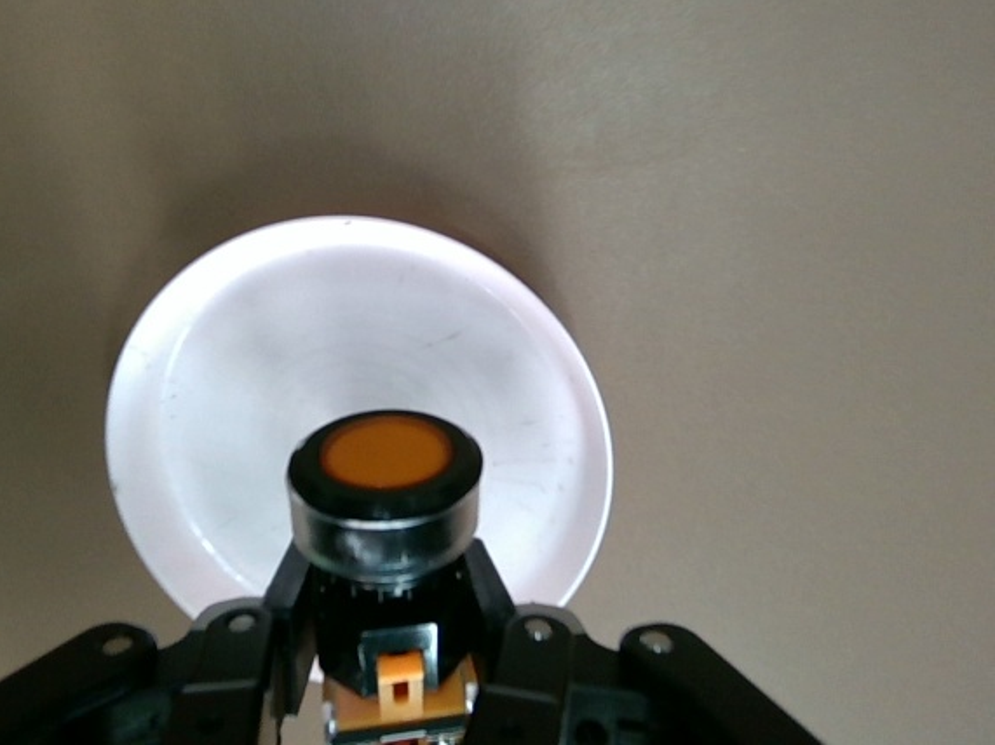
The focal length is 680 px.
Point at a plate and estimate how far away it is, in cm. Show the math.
Pixel: (316, 319)
Edge pixels: (107, 421), (602, 404)
Span in the image = √((602 - 107)² + (421 - 404)²) = 495 px
Real span ≈ 18.1 cm
Depth = focal length · real span / span in the image = 680 · 18.1 / 495 = 24.9 cm
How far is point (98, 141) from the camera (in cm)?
24.1
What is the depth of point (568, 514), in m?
0.254
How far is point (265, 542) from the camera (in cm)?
27.2
